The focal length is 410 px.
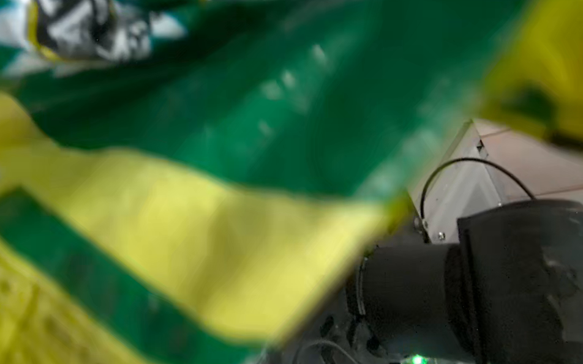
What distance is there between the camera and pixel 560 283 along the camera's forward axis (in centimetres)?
23.0

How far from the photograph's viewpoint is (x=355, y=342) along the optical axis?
0.972 ft

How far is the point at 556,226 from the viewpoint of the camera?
0.238 m

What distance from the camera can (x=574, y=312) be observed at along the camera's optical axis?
226 millimetres

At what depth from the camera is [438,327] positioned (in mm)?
284

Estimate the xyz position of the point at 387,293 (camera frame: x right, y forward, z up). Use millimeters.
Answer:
(55, 301, -65)

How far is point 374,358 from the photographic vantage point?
1.014ft

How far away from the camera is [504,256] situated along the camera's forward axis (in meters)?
0.247

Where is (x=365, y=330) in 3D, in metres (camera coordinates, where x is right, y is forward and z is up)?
(0.043, 0.308, -0.088)

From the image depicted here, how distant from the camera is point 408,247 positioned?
306 millimetres

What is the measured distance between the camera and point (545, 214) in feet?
0.790
